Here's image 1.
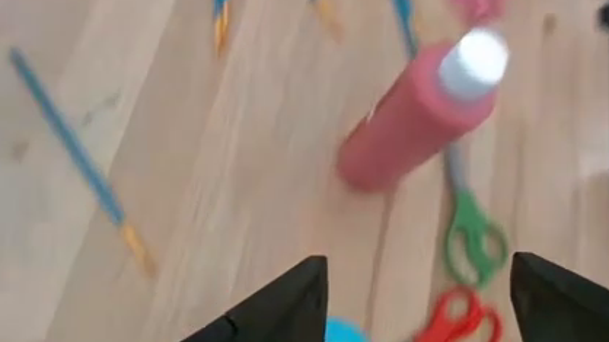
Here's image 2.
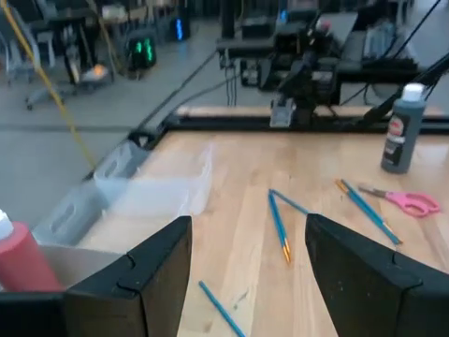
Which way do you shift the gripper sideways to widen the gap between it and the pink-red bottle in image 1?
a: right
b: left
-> b
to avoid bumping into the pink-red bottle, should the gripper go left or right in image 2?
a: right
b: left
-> a
